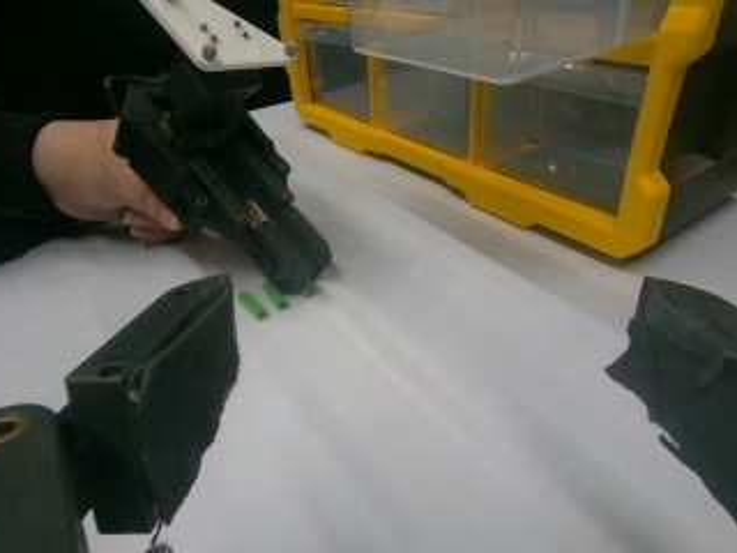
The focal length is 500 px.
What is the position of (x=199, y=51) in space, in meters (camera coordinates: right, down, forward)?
(-0.079, -0.105, 0.235)

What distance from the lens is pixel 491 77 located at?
0.19m

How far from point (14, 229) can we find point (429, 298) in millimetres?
294

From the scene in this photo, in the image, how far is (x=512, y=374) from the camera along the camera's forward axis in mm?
222

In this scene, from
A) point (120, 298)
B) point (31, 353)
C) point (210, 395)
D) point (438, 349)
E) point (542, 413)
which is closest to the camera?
point (210, 395)

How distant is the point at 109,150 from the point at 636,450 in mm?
312

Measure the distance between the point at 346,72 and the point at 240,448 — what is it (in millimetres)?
360

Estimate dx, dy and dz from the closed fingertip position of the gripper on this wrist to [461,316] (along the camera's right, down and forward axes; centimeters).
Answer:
(3.7, 1.5, 14.7)

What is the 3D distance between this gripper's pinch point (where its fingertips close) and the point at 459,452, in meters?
0.10

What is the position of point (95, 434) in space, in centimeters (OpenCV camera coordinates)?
(-3.5, 2.0, 6.5)

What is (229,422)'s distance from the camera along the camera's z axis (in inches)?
8.44

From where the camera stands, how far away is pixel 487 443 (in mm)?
193

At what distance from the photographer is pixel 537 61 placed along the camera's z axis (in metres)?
0.19

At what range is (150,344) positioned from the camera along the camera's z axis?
0.07 m

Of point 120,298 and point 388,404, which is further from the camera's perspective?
point 120,298

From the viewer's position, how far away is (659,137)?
237 mm

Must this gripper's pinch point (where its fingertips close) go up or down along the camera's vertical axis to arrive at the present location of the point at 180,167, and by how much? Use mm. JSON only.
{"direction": "up", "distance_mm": 62}

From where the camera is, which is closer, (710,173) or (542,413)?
(542,413)

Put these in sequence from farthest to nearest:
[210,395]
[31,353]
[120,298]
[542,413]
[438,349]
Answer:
[120,298], [31,353], [438,349], [542,413], [210,395]

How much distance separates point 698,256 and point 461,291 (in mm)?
143

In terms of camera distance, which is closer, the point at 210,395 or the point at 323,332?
the point at 210,395

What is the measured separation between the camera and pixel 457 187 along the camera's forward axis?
384 millimetres

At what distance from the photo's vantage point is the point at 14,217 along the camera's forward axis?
347 mm

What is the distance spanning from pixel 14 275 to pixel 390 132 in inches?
11.72

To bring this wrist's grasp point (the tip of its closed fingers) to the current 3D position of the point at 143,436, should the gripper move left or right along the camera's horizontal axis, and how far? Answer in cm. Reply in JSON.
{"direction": "left", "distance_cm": 4.1}

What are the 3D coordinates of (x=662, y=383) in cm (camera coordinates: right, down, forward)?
(5.2, 1.9, 8.7)

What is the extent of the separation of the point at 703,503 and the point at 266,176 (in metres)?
0.26
